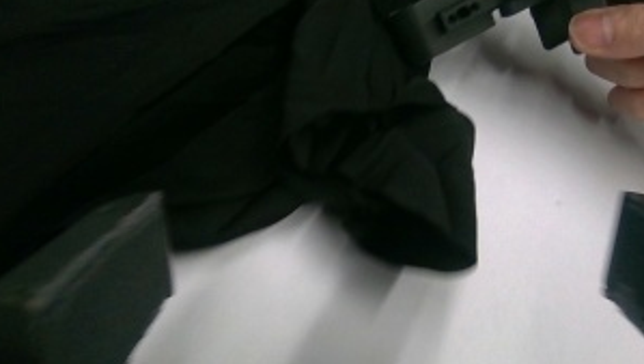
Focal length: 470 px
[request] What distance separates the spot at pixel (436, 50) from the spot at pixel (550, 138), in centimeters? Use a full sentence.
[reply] The distance separating the spot at pixel (436, 50) and the spot at pixel (550, 138) is roughly 7.5 cm.
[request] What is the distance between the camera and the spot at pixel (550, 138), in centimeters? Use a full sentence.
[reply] From the viewpoint of this photo, the spot at pixel (550, 138) is 21.8 cm away.
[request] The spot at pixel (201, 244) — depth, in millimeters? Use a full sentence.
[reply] In this image, the depth of the spot at pixel (201, 244) is roughly 126 mm.
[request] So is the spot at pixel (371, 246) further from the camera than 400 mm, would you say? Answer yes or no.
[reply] No.
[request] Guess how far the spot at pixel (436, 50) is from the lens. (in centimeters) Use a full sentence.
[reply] Along the camera's viewing axis, the spot at pixel (436, 50) is 19.3 cm out.
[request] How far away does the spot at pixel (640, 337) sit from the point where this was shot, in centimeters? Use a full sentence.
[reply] The spot at pixel (640, 337) sits 16.9 cm from the camera.
